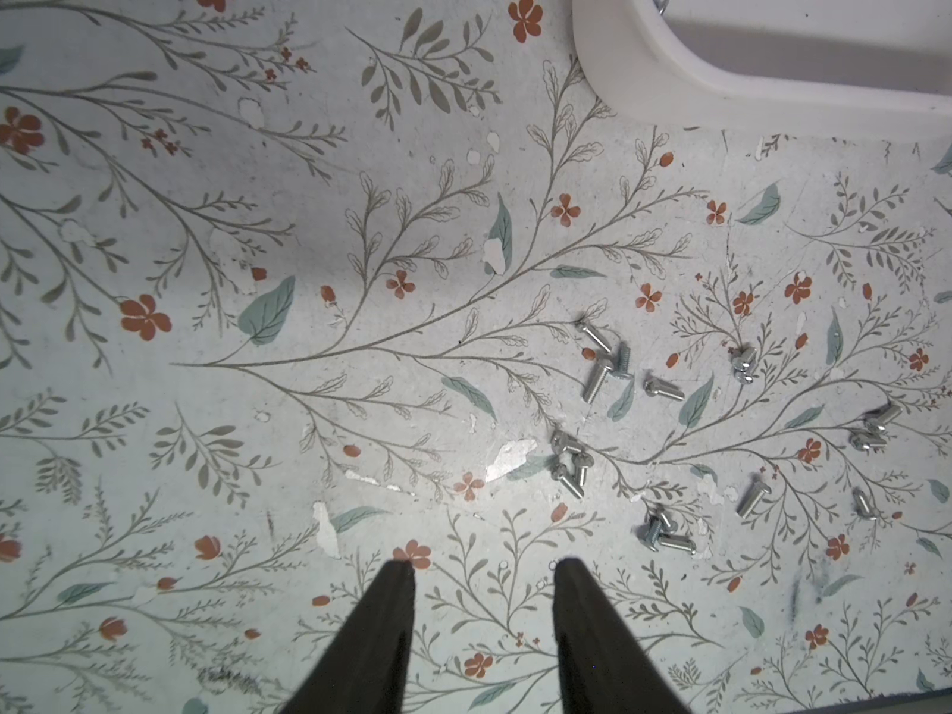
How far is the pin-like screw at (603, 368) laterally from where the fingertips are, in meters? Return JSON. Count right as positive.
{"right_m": 0.057}
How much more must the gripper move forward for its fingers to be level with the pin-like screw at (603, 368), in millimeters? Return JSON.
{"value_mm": 120}
